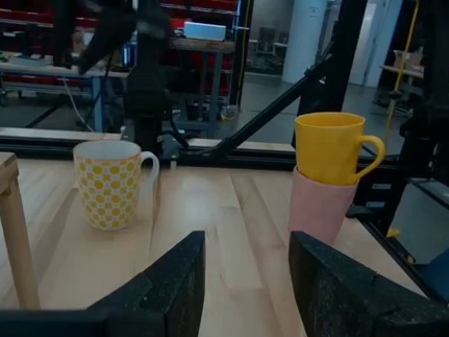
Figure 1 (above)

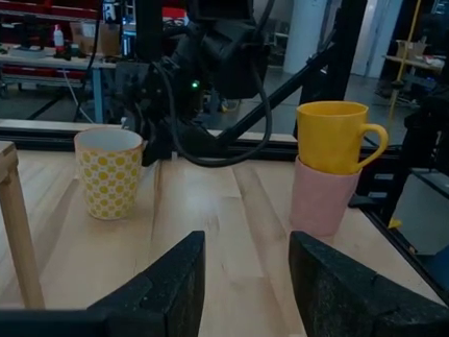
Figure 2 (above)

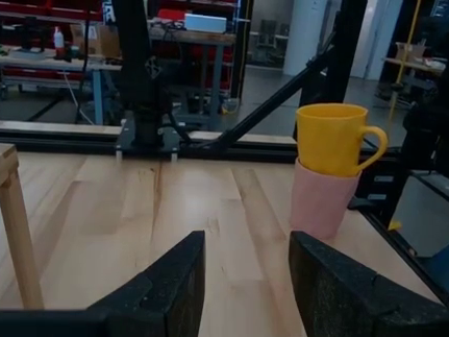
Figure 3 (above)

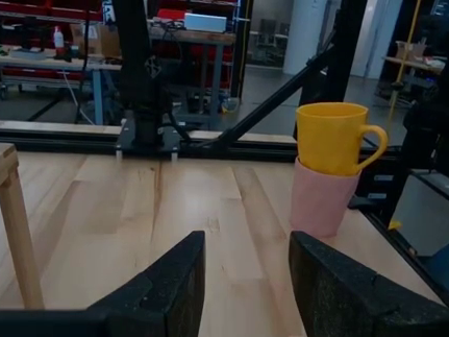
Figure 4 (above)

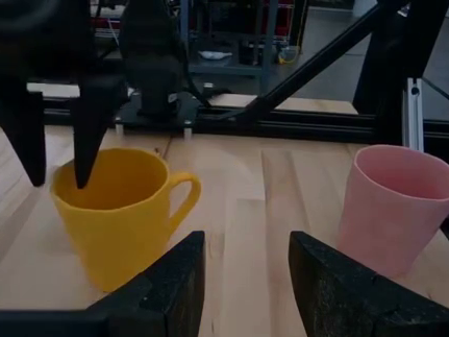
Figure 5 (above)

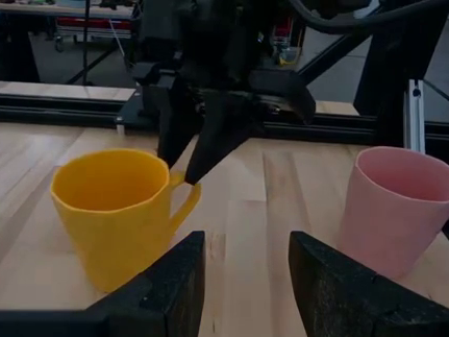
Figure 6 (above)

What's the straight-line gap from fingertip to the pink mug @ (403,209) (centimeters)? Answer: Distance from the fingertips to the pink mug @ (403,209): 20.3 centimetres.
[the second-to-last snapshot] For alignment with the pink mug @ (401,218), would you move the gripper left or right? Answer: Relative to the gripper, the pink mug @ (401,218) is on the right.
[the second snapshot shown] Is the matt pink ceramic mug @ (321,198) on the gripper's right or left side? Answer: To center on the matt pink ceramic mug @ (321,198), the arm must translate right.
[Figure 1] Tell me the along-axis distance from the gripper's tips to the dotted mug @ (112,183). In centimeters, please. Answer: The forward offset of the dotted mug @ (112,183) from the gripper's fingertips along the tool axis is 30.6 centimetres.
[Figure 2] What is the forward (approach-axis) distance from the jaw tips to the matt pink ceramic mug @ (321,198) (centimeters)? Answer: Ignoring sideways offset, the matt pink ceramic mug @ (321,198) is ahead of the fingertips along the gripper's axis by 32.5 centimetres.
